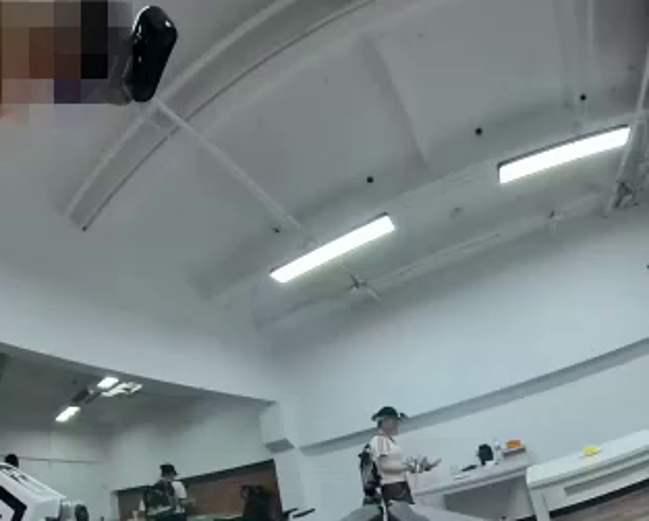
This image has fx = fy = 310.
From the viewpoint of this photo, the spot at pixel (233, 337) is 379 cm away.
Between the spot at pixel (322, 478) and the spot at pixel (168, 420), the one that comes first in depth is the spot at pixel (322, 478).
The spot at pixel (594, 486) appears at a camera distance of 87 cm.
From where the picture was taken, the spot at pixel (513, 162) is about 216 cm away.
